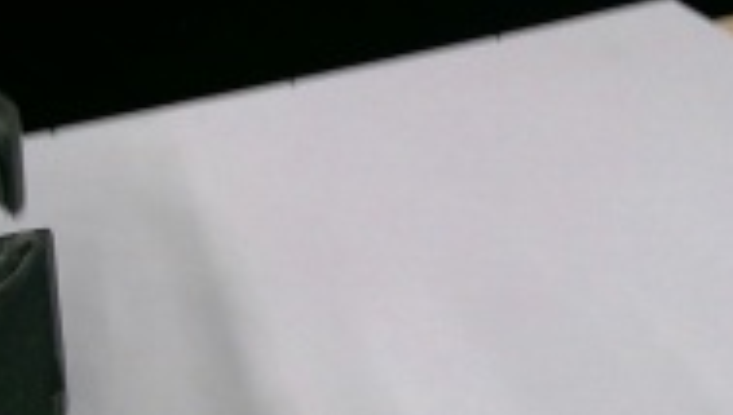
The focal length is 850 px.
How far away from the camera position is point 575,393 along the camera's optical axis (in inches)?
10.73

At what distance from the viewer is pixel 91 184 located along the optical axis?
386mm

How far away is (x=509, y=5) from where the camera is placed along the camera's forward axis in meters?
1.049

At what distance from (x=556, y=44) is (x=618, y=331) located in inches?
8.96

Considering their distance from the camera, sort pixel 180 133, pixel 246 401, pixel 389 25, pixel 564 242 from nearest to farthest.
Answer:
pixel 246 401, pixel 564 242, pixel 180 133, pixel 389 25

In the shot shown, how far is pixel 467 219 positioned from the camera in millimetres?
350

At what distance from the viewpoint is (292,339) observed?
0.982ft

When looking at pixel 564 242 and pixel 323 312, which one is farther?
pixel 564 242

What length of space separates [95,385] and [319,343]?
0.252 feet

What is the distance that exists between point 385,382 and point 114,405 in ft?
0.294

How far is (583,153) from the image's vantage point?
0.384 metres

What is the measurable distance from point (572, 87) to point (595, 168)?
74 mm

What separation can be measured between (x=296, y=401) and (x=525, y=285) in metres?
0.097

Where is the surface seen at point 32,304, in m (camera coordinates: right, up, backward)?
(-0.027, -0.008, -0.070)

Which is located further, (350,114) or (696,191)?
(350,114)

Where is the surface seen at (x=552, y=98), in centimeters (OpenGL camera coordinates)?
(9.5, 5.6, -42.7)

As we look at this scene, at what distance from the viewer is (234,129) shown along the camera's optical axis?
418 millimetres

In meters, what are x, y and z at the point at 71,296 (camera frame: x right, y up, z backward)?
(-0.112, -0.034, -0.323)

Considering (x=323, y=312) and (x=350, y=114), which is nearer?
(x=323, y=312)

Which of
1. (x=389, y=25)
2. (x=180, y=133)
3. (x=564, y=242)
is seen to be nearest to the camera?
(x=564, y=242)

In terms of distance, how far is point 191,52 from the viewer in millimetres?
941

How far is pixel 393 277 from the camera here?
0.323 m

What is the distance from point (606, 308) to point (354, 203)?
0.116m
